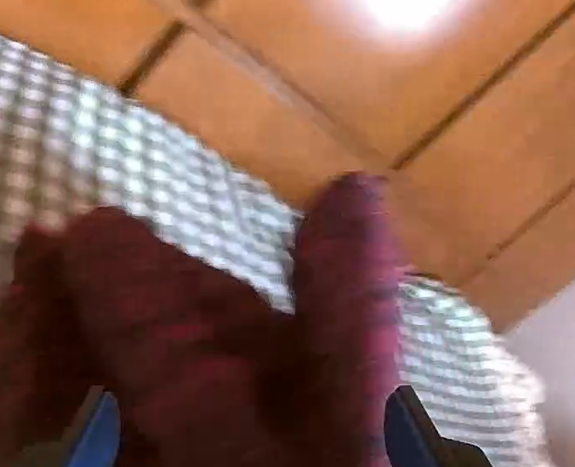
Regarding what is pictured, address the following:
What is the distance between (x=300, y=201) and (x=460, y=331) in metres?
0.430

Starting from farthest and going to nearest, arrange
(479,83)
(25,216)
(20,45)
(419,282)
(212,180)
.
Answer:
(419,282)
(479,83)
(212,180)
(20,45)
(25,216)

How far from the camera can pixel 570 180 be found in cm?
96.7

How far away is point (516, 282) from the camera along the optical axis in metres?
1.177

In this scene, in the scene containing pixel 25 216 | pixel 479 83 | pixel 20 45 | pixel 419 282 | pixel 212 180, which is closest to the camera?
pixel 25 216

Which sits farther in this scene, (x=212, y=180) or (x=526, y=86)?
(x=526, y=86)

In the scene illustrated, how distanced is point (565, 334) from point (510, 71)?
0.870m

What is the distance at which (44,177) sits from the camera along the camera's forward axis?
376 millimetres

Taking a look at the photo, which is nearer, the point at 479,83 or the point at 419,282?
the point at 479,83

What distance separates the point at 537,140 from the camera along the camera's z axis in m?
0.853

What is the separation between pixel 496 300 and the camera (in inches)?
47.07

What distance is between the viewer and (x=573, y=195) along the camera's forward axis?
1.010 m

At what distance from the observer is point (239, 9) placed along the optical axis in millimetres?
548

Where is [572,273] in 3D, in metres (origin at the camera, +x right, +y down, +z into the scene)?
(0.758, 0.094, 1.254)

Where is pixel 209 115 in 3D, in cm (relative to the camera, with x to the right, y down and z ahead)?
(-9.3, -14.5, 62.8)

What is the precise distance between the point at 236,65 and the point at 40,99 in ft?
0.793

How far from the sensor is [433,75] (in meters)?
0.692

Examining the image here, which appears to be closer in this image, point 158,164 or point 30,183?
point 30,183

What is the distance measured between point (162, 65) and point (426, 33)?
0.337 m

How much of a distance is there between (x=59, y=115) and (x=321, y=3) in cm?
31.9

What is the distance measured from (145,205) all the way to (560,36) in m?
0.671

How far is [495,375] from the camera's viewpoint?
0.942 metres

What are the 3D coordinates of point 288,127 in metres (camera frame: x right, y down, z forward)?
(0.002, -0.138, 0.680)
